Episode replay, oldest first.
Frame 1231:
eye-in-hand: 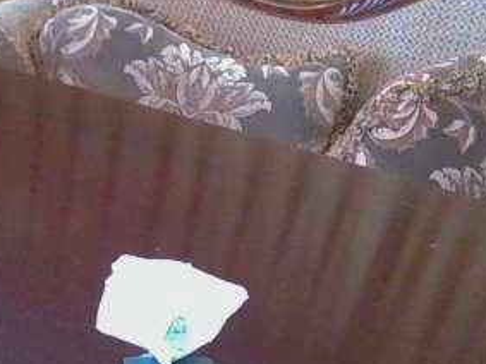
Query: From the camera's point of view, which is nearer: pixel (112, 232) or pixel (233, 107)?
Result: pixel (112, 232)
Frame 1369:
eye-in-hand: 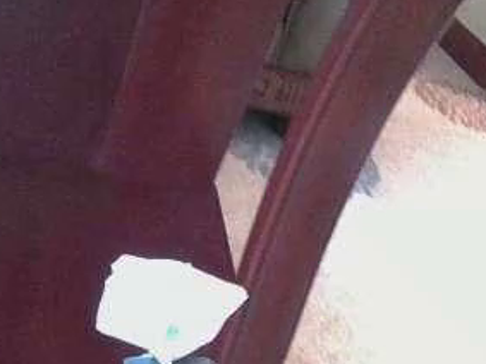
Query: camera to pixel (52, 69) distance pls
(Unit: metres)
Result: about 0.70m
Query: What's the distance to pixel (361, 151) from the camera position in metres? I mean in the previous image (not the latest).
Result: about 1.37m
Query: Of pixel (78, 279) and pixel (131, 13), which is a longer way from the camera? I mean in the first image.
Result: pixel (131, 13)
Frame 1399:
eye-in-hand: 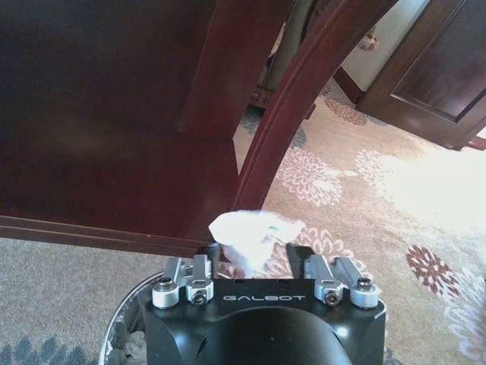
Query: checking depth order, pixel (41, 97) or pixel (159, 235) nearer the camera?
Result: pixel (159, 235)
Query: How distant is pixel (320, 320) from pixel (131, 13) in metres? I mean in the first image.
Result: about 1.27m
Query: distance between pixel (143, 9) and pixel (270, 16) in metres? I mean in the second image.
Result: about 0.14m
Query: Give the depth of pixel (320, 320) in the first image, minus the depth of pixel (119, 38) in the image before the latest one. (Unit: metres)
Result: -0.38m
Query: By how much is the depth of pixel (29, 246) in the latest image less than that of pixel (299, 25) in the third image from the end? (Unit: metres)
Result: 1.05m
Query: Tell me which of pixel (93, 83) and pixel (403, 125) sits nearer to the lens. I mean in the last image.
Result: pixel (93, 83)
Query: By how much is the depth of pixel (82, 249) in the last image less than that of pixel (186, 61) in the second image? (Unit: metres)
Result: 0.15m
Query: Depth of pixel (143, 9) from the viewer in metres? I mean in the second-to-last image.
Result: about 0.69m
